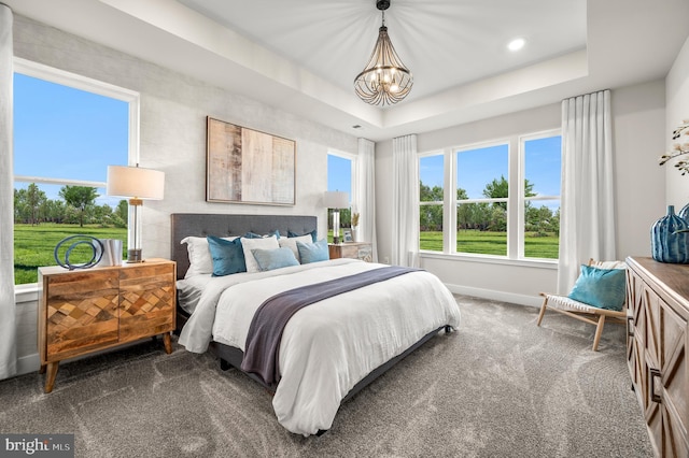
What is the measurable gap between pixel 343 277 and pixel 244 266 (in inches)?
39.9

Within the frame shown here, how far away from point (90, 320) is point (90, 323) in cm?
2

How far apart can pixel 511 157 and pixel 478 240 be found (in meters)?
1.34

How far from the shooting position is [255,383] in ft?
7.09

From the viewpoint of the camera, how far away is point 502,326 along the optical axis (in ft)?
11.0

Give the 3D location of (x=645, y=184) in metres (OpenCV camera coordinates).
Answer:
(3.39, -0.50, 3.37)

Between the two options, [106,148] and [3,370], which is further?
[106,148]

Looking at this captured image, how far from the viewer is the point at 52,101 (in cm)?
257

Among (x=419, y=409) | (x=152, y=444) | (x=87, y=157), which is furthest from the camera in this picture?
(x=87, y=157)

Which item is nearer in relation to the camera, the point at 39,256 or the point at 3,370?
the point at 3,370

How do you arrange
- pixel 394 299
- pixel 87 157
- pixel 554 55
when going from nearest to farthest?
pixel 394 299, pixel 87 157, pixel 554 55

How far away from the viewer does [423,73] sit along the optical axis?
3.77 metres

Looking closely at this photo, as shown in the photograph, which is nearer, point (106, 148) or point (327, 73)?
point (106, 148)

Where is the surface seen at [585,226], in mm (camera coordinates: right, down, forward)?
(2954, -33, 3670)

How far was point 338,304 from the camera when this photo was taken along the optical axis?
6.46ft

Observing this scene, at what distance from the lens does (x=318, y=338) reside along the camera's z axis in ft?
5.49

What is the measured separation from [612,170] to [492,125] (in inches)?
63.4

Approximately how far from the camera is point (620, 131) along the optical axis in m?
3.51

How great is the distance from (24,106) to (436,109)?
4475 millimetres

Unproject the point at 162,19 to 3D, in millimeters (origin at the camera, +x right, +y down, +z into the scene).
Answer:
(-1500, -1721, 2457)

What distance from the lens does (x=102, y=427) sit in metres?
1.71

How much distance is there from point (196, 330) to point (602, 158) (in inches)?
185

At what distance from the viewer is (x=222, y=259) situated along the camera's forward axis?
282 cm
